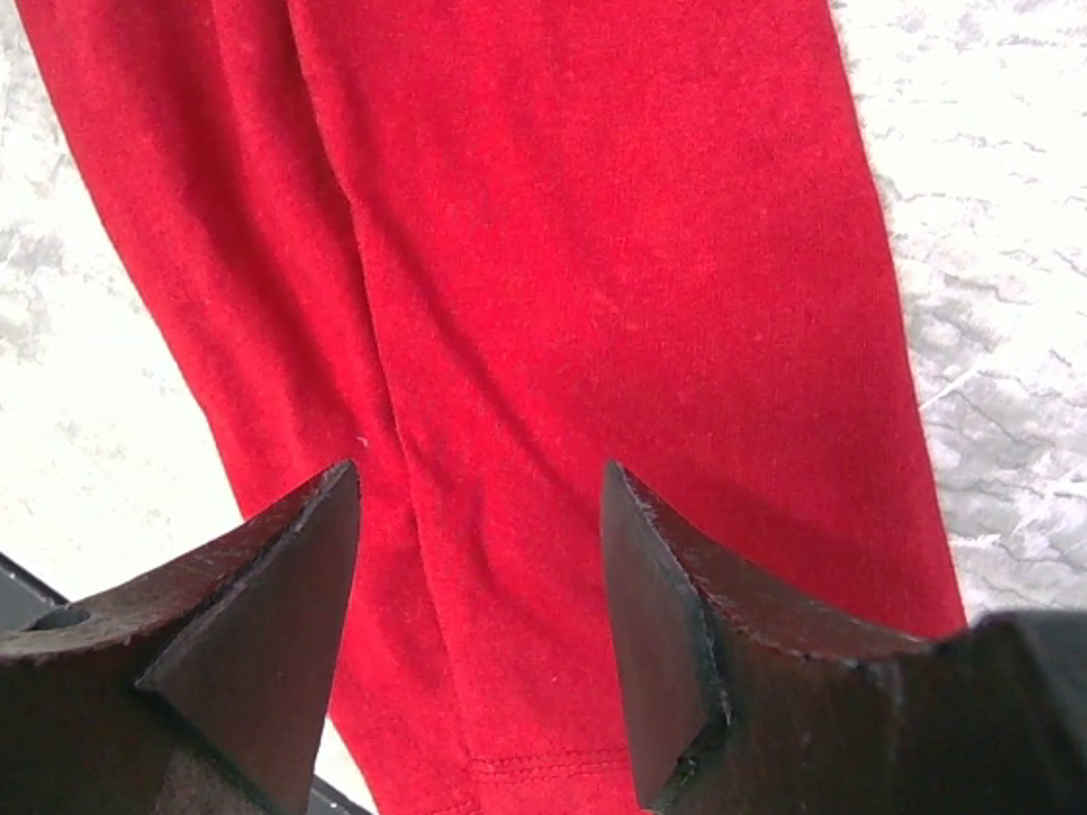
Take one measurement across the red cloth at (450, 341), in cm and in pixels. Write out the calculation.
Actual size: about 19.4 cm
Endpoints: (206, 411), (881, 219)
Apparent size = sqrt((881 - 206)^2 + (411 - 219)^2) = 702 px
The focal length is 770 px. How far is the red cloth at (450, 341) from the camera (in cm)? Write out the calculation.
Depth = focal length * actual size / apparent size = 770 * 19.4 / 702 = 21.3 cm
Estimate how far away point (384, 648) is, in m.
0.238
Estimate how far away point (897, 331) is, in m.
0.187
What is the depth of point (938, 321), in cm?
18.8
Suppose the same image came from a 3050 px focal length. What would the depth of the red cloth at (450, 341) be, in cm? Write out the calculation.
Depth = focal length * actual size / apparent size = 3050 * 19.4 / 702 = 84.3 cm
